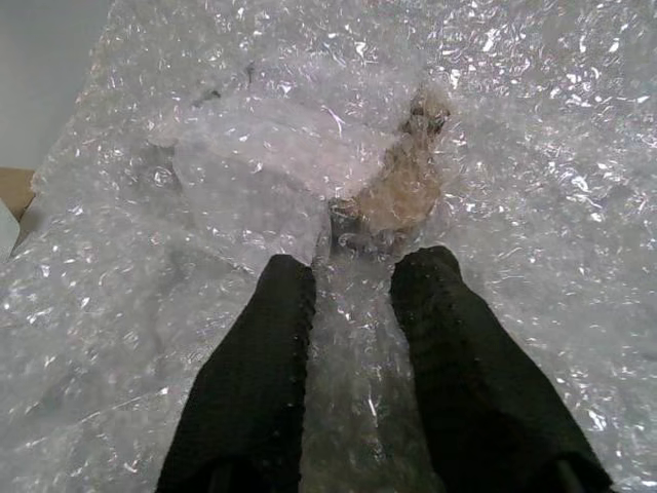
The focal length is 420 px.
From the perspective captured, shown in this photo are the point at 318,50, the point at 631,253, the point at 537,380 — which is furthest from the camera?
the point at 318,50

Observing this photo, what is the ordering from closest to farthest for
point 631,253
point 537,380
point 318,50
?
1. point 537,380
2. point 631,253
3. point 318,50

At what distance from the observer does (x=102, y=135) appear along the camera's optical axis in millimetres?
140

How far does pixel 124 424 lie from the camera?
0.289ft

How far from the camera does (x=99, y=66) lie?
0.163 metres

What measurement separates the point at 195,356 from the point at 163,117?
3.26 inches

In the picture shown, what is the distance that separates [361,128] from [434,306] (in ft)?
0.223

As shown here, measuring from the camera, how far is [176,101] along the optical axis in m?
0.139

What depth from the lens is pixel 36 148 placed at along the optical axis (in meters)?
0.133

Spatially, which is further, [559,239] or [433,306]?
[559,239]

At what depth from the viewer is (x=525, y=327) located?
0.310 feet

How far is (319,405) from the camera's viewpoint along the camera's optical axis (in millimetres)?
90

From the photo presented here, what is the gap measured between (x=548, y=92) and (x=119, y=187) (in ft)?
0.451

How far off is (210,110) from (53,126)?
5.8 cm

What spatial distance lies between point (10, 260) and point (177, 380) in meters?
0.050

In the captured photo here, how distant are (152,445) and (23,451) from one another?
2.5 centimetres

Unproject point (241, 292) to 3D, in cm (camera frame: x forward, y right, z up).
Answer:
(10.2, -2.2, -1.3)

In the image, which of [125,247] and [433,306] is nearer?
[433,306]

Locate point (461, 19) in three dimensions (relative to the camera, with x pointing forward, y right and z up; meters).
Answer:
(0.150, 0.048, 0.081)

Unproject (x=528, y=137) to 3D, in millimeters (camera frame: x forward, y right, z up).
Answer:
(126, 61, 32)

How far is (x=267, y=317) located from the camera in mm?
74

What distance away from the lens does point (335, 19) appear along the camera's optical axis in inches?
6.00

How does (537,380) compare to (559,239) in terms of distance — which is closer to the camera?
(537,380)
